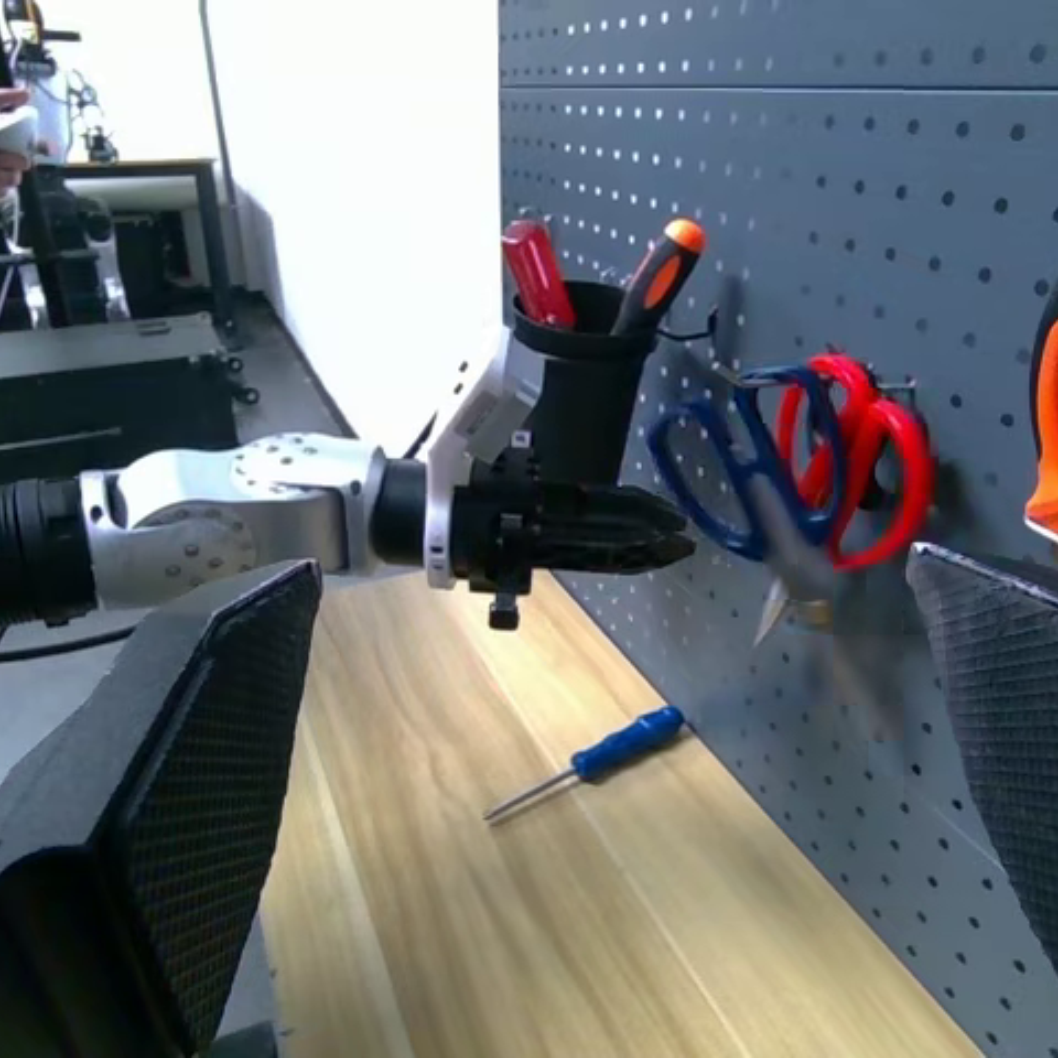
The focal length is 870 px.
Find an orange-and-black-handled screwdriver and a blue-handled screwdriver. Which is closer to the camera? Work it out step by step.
Orange-and-black-handled screwdriver: at (671, 258), depth ≈ 43.0 cm
Blue-handled screwdriver: at (655, 728), depth ≈ 57.5 cm
Depths: 43.0 < 57.5
Answer: orange-and-black-handled screwdriver
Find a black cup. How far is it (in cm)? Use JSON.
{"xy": [578, 424], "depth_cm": 48.0}
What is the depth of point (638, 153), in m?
0.52
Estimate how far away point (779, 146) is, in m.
0.40
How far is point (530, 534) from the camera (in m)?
0.38
